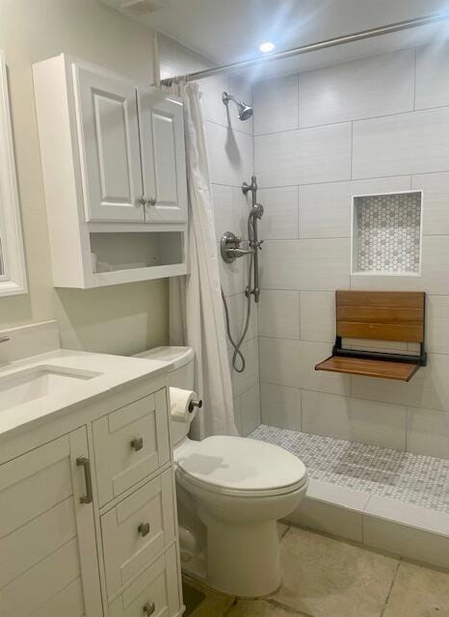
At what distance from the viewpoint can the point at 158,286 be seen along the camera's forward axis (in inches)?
88.3

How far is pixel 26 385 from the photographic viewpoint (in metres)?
1.53

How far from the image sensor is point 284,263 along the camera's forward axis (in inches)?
115

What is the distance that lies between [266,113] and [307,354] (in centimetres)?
153

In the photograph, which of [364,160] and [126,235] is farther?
[364,160]

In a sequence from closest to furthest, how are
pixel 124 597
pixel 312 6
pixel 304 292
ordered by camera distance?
1. pixel 124 597
2. pixel 312 6
3. pixel 304 292

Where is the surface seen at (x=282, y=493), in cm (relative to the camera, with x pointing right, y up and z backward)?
(21, -66, -165)

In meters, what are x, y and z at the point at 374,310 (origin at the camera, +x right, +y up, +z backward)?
(0.87, -0.01, -2.67)

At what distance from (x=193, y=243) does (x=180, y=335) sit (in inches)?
17.8

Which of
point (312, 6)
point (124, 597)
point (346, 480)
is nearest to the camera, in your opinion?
point (124, 597)

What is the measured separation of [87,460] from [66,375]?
42 centimetres

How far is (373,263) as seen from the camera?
9.06 feet

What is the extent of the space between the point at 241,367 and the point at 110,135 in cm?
164

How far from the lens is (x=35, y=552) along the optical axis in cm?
111

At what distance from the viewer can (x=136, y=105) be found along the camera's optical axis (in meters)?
1.82

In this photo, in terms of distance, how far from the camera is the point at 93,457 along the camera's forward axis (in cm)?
124

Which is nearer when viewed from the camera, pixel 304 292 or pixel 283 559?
pixel 283 559

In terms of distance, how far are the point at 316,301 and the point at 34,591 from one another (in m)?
2.16

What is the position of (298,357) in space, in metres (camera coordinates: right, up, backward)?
(0.48, -0.31, -2.98)

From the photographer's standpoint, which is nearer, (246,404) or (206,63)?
(206,63)

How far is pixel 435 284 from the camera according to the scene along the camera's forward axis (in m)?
2.51

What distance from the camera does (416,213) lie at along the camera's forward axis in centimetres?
259

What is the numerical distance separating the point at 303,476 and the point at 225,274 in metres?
1.30
